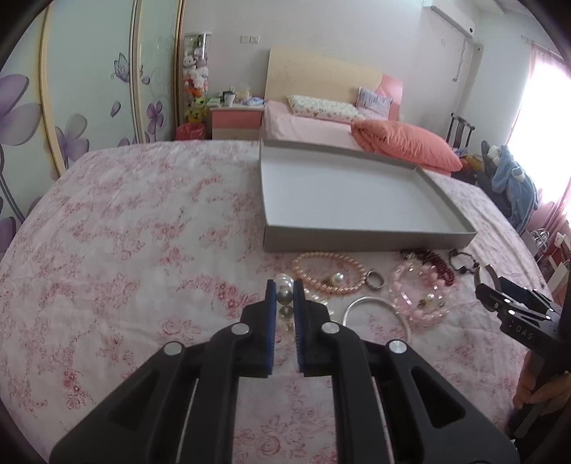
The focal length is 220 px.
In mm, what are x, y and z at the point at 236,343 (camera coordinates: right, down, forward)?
(-16, 37, 65)

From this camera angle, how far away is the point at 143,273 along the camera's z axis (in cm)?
17.0

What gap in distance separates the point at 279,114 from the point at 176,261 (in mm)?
1692

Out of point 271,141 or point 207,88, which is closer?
point 271,141

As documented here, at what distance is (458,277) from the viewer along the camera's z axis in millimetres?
223

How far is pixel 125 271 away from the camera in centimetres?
16.7

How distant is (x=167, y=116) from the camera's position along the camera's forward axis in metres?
1.577

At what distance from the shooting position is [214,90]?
68.33 inches

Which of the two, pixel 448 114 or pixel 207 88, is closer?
pixel 207 88

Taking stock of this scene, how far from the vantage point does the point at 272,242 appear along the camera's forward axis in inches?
7.98

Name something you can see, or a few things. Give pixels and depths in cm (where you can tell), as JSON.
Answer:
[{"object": "grey box", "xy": [357, 238], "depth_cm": 21.1}, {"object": "white pearl bracelet", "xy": [284, 294]}]

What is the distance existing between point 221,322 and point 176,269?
0.067 m

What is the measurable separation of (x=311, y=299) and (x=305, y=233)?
0.192 ft

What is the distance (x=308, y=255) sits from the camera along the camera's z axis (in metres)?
0.215

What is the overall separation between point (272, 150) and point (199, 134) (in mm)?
1618

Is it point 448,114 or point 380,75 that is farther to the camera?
point 448,114

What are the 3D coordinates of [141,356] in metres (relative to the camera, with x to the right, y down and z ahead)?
(-0.108, 0.093, 0.119)

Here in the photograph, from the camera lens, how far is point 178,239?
0.677 feet
